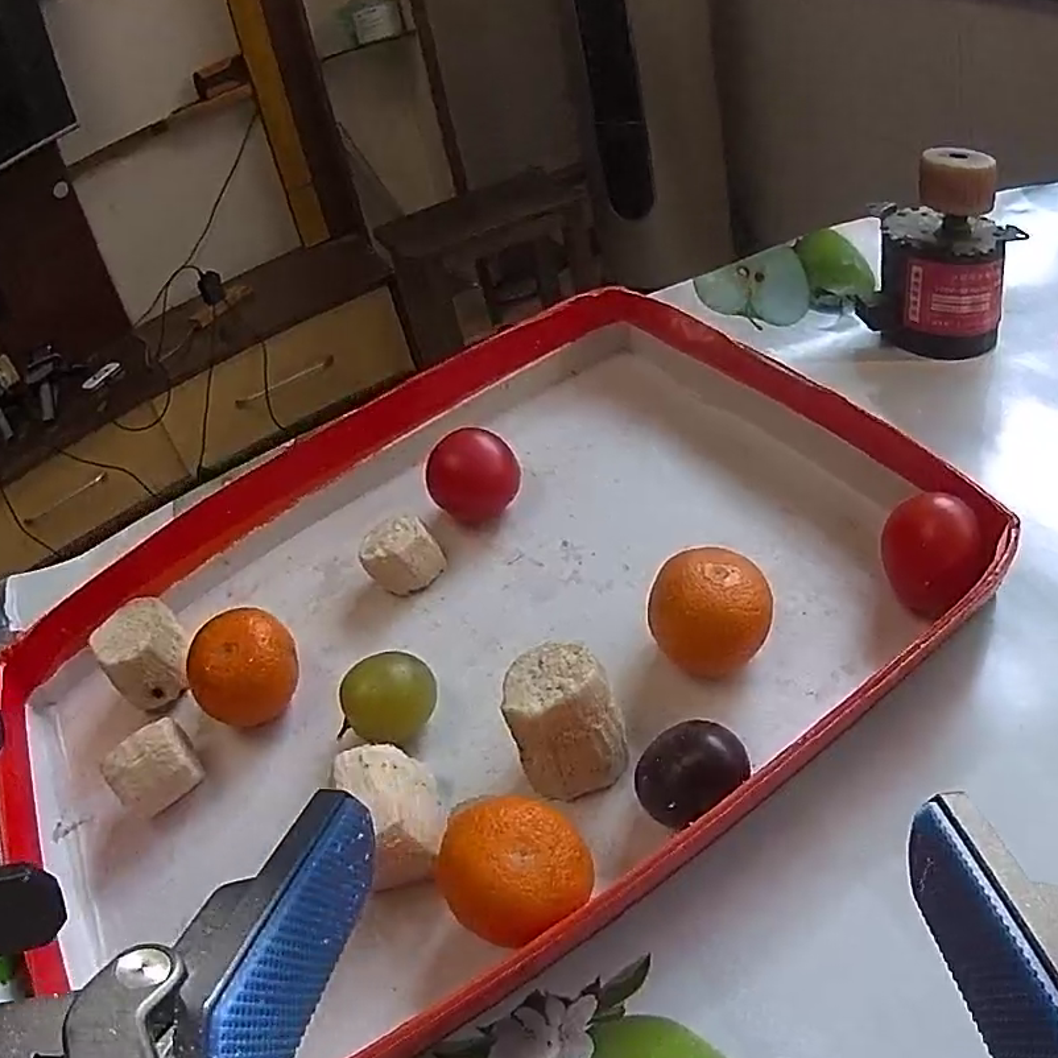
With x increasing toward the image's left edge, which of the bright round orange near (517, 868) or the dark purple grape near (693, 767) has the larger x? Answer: the bright round orange
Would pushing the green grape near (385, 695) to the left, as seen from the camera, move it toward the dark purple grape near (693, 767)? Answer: no
